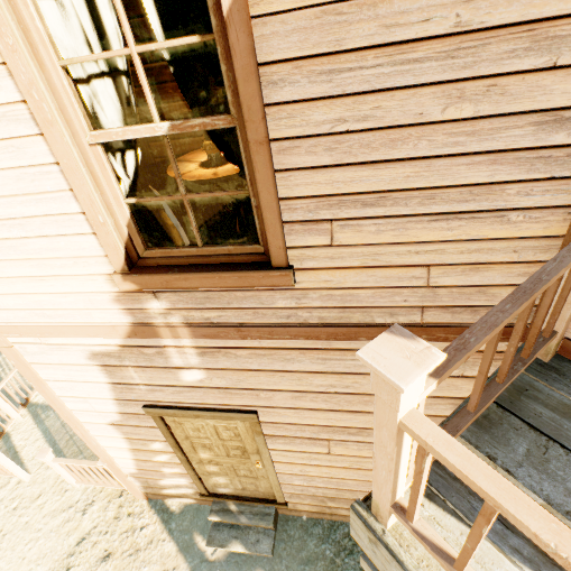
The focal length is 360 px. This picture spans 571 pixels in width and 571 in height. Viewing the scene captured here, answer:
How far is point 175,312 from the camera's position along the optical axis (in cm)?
272

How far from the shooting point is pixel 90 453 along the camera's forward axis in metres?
6.10

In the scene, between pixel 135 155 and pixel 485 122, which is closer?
pixel 485 122

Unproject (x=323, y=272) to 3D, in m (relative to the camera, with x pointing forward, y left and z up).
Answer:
(2.30, -0.24, 0.08)

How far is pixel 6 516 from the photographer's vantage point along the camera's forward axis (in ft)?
17.8

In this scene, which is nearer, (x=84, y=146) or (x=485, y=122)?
(x=485, y=122)

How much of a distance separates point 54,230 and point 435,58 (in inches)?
95.2

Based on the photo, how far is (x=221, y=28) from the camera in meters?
1.61

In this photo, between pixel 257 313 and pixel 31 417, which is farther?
pixel 31 417

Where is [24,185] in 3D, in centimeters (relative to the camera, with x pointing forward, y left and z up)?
(220, 162, 62)

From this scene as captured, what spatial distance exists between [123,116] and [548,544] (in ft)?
8.42

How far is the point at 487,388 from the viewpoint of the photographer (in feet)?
6.06

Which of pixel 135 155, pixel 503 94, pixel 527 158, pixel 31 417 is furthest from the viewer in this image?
pixel 31 417

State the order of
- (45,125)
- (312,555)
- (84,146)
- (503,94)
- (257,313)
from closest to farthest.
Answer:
(503,94) → (45,125) → (84,146) → (257,313) → (312,555)

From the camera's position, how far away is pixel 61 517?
5318mm

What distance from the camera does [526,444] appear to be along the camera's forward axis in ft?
6.07

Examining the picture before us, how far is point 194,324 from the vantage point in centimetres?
278

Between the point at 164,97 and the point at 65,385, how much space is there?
3733 millimetres

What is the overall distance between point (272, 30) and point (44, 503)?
7.08 metres

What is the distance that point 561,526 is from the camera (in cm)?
83

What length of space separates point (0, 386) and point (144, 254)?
6135mm

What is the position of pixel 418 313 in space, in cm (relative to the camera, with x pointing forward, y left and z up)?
(240, -88, -19)

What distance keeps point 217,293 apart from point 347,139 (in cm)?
134
